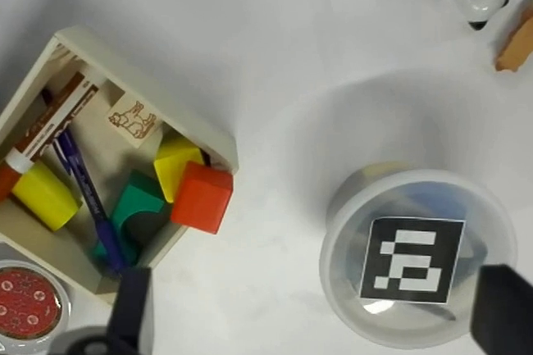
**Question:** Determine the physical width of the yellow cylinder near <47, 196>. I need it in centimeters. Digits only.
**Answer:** 2.9

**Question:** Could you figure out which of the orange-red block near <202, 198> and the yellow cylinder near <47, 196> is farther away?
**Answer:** yellow cylinder

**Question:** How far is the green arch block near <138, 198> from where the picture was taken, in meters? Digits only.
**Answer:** 0.408

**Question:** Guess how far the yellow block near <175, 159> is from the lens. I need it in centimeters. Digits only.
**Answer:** 37.0

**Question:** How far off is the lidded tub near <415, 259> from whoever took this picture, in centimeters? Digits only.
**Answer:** 37.3

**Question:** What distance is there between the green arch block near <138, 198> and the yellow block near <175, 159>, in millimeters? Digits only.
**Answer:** 52

